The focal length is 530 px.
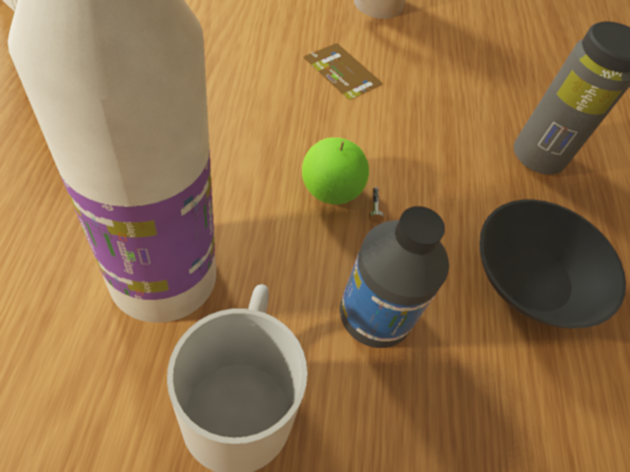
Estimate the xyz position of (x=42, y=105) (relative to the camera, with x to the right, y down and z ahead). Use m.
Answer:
(-0.124, -0.059, 0.240)

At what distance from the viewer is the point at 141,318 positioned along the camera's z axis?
41.3 cm

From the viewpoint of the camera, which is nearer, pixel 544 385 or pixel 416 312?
pixel 416 312

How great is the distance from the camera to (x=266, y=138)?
1.785 ft

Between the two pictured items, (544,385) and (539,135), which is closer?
(544,385)

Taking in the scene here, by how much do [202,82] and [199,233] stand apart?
0.116 meters

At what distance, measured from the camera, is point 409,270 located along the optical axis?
348mm

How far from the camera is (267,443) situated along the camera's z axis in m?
0.308

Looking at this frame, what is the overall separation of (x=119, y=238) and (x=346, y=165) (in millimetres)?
216

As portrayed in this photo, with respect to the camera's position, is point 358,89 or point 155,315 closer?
point 155,315

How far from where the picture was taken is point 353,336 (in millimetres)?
431

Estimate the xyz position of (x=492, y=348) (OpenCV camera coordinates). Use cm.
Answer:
(15.0, 9.5, 44.4)

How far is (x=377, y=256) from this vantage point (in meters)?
0.357

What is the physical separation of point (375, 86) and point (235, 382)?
14.95 inches

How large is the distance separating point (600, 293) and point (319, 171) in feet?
0.891

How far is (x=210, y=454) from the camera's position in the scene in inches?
12.60

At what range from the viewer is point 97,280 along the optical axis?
1.416ft
